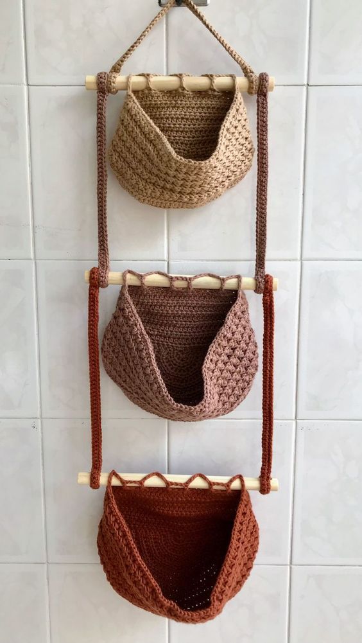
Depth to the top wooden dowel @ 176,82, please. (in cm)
82.6 centimeters.
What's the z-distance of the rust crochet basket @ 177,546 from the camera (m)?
0.919 meters.
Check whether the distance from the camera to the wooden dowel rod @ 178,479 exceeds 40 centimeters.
Yes.
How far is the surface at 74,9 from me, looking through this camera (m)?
0.859 meters.
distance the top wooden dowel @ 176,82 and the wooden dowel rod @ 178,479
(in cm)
51.6 centimeters.
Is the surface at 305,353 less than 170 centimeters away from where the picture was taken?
Yes.
